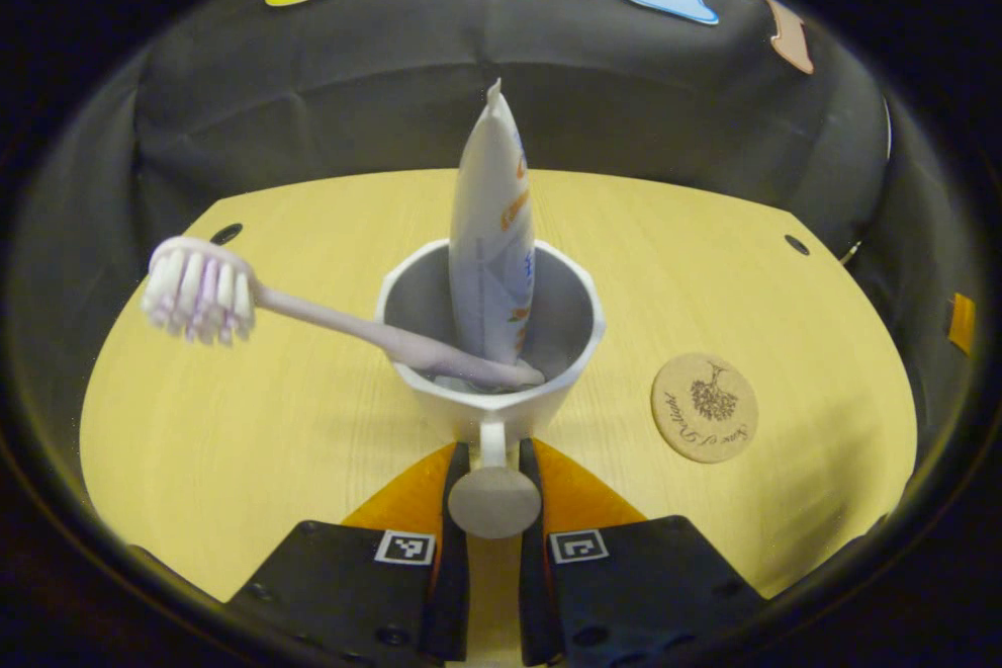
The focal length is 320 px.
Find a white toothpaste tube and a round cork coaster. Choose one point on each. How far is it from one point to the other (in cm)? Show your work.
White toothpaste tube: at (490, 234), depth ≈ 9.7 cm
Round cork coaster: at (702, 393), depth ≈ 18.7 cm
Gap in the image plane ≈ 18.0 cm
Depth gap = 18.7 - 9.7 = 9.0 cm
Total distance = √(gap in the image plane² + depth gap²) = √(18.0² + 9.0²) = 20.1 cm
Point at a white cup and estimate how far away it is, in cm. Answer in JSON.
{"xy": [490, 421], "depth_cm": 10.5}
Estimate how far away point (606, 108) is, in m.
0.382
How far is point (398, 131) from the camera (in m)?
0.428
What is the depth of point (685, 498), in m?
0.136
